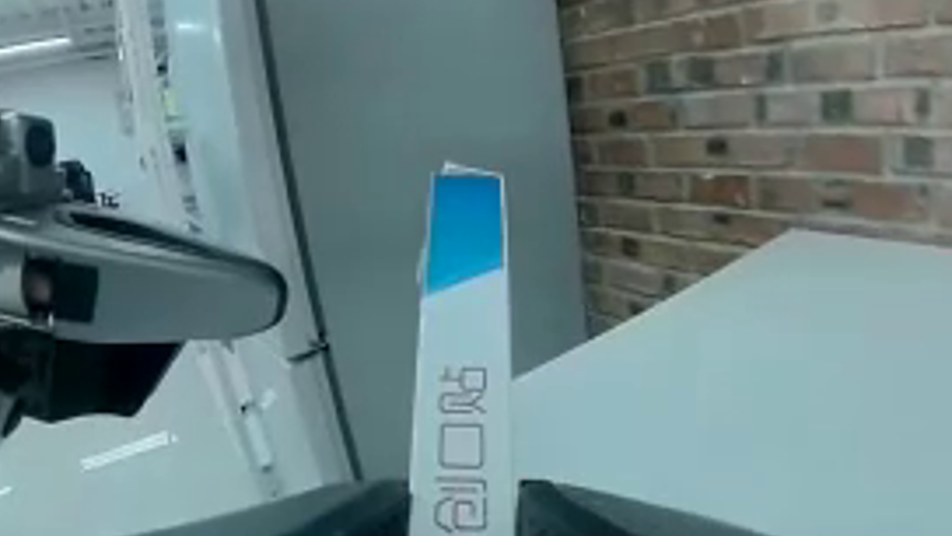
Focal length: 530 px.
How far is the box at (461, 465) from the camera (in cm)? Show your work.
Real size ~ 2.1 cm
Edges: (411, 465), (512, 465)
Size in pixels = 512 - 411 = 101 px
Depth = focal length * real size / size in pixels = 530 * 2.1 / 101 = 11.0 cm
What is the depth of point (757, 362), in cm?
37.9
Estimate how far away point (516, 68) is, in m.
0.822
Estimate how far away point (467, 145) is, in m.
0.783
